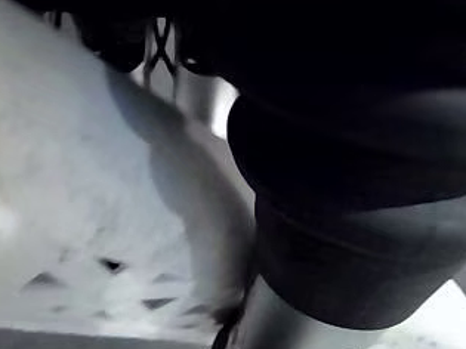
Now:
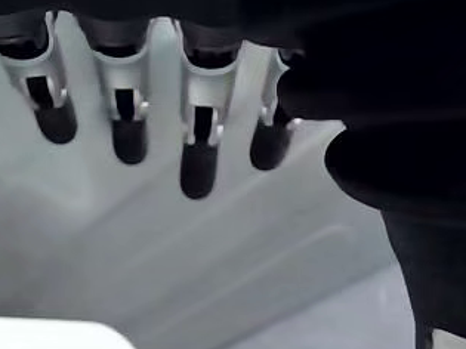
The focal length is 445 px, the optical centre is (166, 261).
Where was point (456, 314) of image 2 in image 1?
on the gripper
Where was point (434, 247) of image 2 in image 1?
on the gripper
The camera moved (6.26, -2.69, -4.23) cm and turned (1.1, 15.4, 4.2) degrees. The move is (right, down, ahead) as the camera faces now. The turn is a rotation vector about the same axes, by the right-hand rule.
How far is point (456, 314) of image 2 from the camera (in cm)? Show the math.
Match in image 1: it moves with the camera, so can't triangulate
Depth by eye ≈ 6.5 cm
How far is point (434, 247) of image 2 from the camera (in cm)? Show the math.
Match in image 1: it moves with the camera, so can't triangulate
Depth by eye ≈ 6.0 cm
